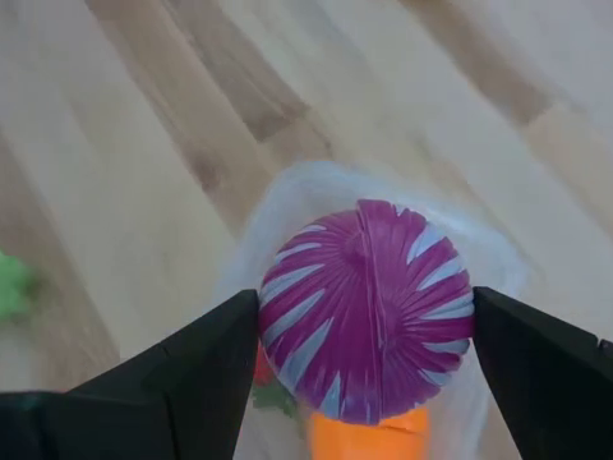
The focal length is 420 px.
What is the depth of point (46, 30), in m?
0.287
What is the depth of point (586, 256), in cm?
22.9
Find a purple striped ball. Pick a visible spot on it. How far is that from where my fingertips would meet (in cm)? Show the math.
Where the fingertips would meet: at (366, 303), depth ≈ 10.9 cm
Purple striped ball: at (365, 294), depth ≈ 9.0 cm
Forward = object depth − fingertip depth = 9.0 − 10.9 = -1.9 cm
Right of the fingertips ≈ -0.2 cm
Down from the fingertips ≈ -0.5 cm
Straight-line distance = √(forward² + right² + down²) = √((-1.9)² + (-0.2)² + (-0.5)²) = 2.0 cm
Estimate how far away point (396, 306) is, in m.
0.090
